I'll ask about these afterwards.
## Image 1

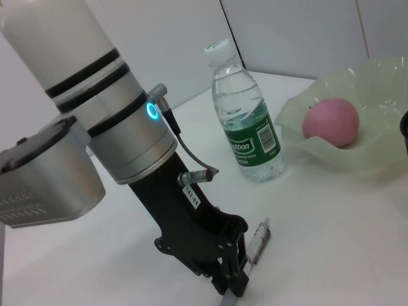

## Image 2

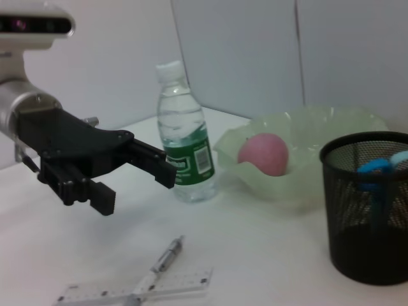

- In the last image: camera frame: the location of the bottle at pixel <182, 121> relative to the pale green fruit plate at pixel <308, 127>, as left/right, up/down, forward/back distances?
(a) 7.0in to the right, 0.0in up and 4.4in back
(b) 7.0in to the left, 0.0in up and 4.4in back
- b
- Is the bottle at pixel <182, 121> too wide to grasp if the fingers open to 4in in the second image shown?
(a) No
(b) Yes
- a
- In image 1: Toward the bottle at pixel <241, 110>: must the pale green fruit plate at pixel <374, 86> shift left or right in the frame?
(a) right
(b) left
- b
